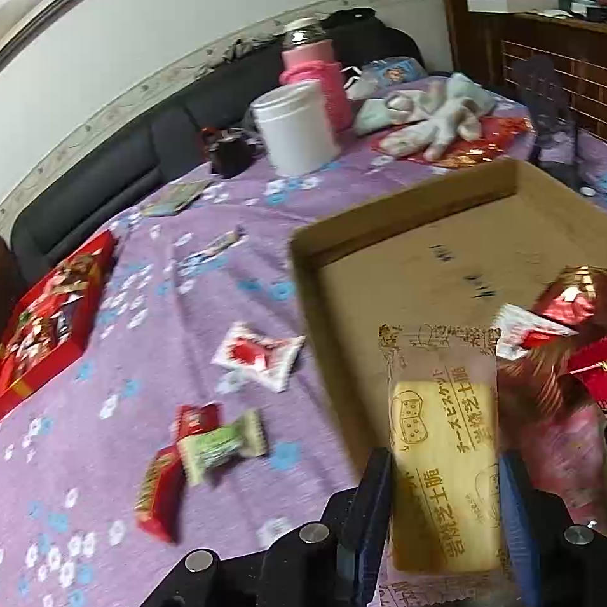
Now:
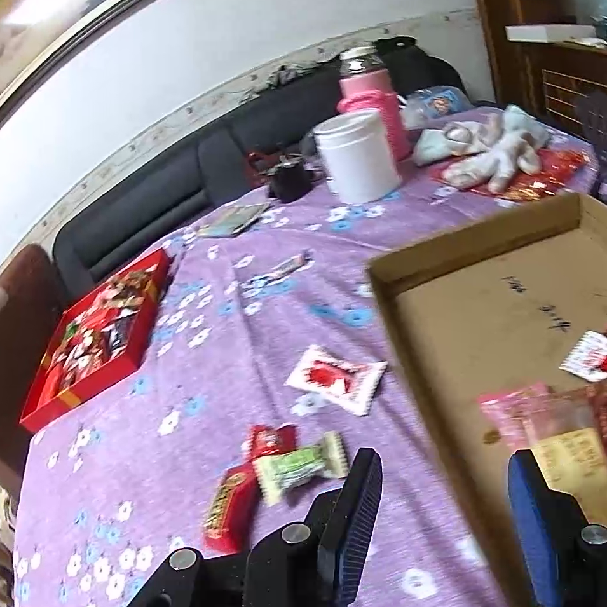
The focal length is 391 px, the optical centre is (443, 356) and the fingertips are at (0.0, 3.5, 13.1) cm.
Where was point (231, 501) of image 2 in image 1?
[159, 482]
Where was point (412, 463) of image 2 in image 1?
[326, 440]
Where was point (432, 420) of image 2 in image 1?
[345, 395]
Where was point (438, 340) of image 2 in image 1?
[359, 312]
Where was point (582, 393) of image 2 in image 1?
[502, 373]
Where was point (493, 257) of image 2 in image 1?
[425, 224]
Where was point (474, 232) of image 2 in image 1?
[404, 200]
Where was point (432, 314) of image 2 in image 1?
[352, 285]
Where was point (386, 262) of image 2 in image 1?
[308, 234]
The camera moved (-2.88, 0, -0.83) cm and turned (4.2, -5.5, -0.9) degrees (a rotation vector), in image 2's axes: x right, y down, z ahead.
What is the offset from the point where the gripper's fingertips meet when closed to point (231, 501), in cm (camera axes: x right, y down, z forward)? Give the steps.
Same point in image 1: (159, 482)
Lens distortion: too large to triangulate
Estimated depth ≈ 20.7 cm
Right of the camera ≈ -13.3 cm
Down from the camera ≈ 9.1 cm
Offset = (right, down, depth) - fingertips = (-13.3, 9.1, 20.7) - (0.0, 3.5, 13.1) = (-13.3, 5.6, 7.6) cm
Would closing now pinch that exact spot? no
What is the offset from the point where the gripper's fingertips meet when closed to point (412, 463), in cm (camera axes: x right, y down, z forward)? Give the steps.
Same point in image 1: (326, 440)
Lens distortion: too large to triangulate
Estimated depth ≈ 22.2 cm
Right of the camera = (x - centre x) · depth / focal length = (412 - 443) · 22.2 / 391 = -1.8 cm
Down from the camera = (y - centre y) · depth / focal length = (463 - 356) · 22.2 / 391 = 6.1 cm
Offset = (right, down, depth) - fingertips = (-1.8, 6.1, 22.2) - (0.0, 3.5, 13.1) = (-1.8, 2.6, 9.1) cm
Would closing now pinch that exact spot? no
